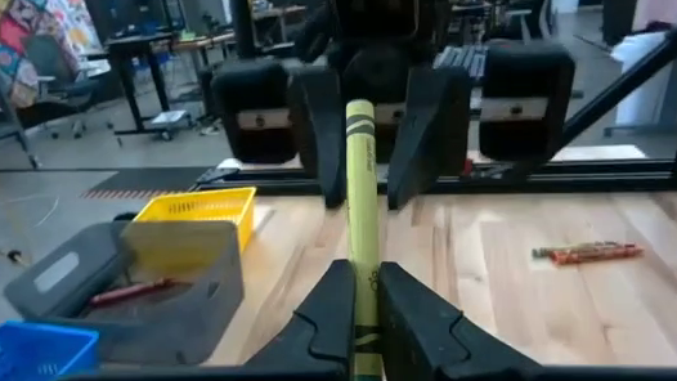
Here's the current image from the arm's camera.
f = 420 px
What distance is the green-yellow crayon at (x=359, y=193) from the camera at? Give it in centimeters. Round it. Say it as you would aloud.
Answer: eleven centimetres
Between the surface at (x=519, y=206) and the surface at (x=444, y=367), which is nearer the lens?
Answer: the surface at (x=444, y=367)
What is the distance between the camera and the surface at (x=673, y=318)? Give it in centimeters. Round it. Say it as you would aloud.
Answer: thirty-six centimetres
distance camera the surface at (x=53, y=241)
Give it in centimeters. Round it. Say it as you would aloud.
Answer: two hundred forty-three centimetres
